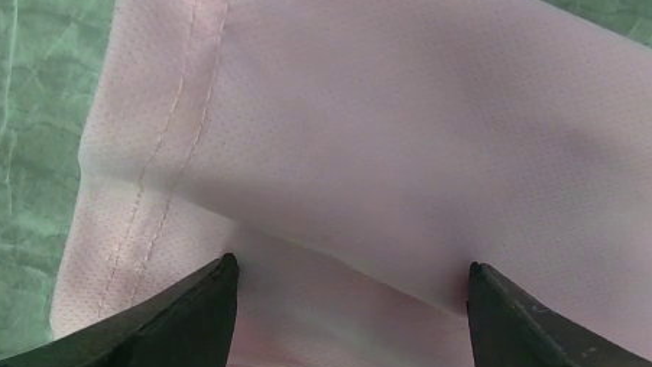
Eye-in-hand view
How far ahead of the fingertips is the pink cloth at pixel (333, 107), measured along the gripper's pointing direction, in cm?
Measured along the approach axis, the fingertips are short of the pink cloth at pixel (333, 107) by 2.1 cm.
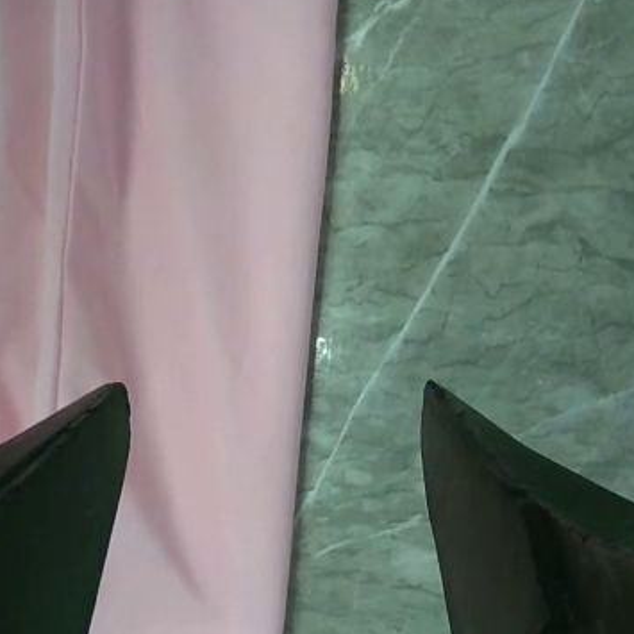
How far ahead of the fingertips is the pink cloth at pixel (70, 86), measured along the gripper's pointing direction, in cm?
Measured along the approach axis, the fingertips are short of the pink cloth at pixel (70, 86) by 14.1 cm.
